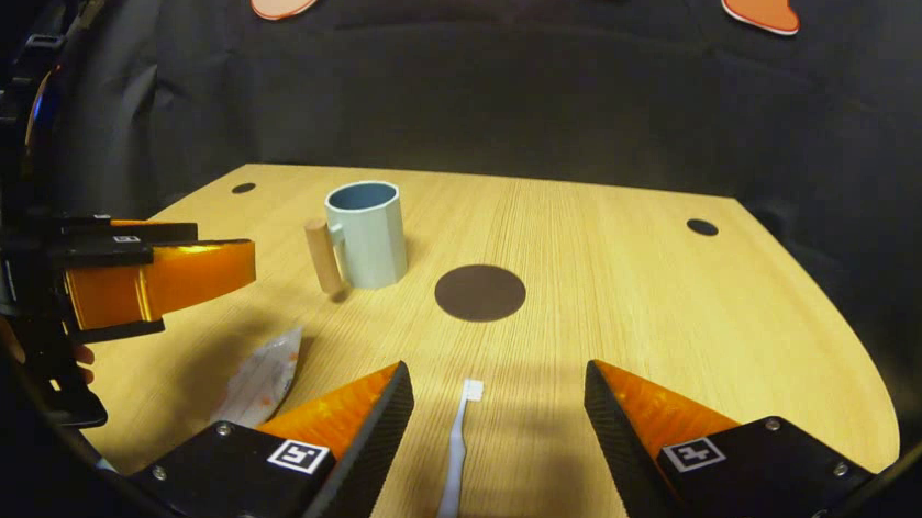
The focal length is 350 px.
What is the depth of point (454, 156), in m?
0.62
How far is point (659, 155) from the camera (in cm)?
54.6
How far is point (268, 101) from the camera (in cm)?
61.1
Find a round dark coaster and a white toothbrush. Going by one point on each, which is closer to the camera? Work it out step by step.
Round dark coaster: pixel (479, 292), depth: about 33.6 cm
White toothbrush: pixel (453, 470), depth: about 16.4 cm
Depths: 16.4 < 33.6
Closer: white toothbrush
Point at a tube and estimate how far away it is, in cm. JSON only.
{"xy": [260, 378], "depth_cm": 19.9}
